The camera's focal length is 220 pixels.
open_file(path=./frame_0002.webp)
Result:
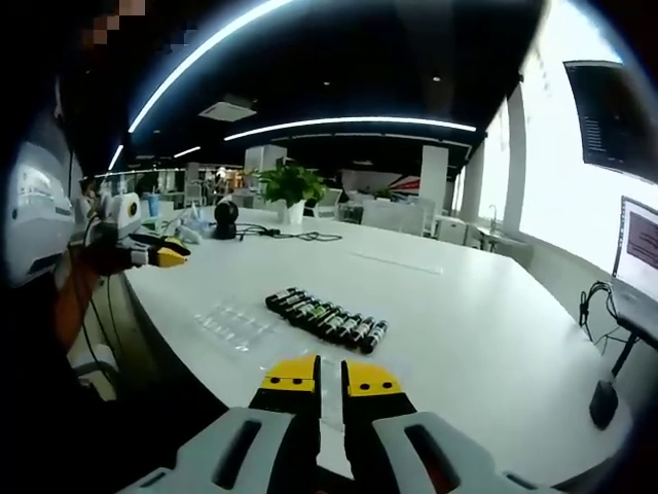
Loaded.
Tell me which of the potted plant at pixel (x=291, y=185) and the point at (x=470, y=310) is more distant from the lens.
potted plant at pixel (x=291, y=185)
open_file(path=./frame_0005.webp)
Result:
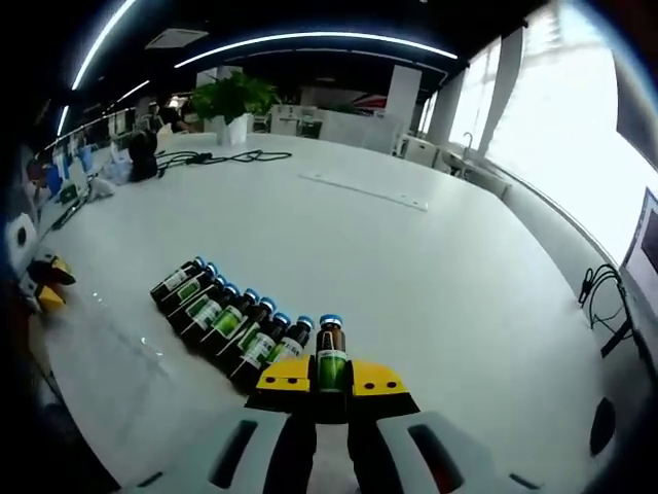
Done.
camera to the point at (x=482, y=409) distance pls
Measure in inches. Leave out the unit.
4.8
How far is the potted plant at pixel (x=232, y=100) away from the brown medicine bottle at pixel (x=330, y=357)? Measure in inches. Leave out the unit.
34.5
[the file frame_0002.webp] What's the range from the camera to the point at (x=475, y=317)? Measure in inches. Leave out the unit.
14.0
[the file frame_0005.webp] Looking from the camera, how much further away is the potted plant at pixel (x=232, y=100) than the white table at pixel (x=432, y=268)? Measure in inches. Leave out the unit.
12.3
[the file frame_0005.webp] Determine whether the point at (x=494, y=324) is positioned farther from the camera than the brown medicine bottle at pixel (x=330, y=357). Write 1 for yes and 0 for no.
1
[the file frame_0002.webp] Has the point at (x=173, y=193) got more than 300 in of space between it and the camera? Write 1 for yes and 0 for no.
0
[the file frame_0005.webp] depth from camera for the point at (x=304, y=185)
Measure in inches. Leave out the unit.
17.0
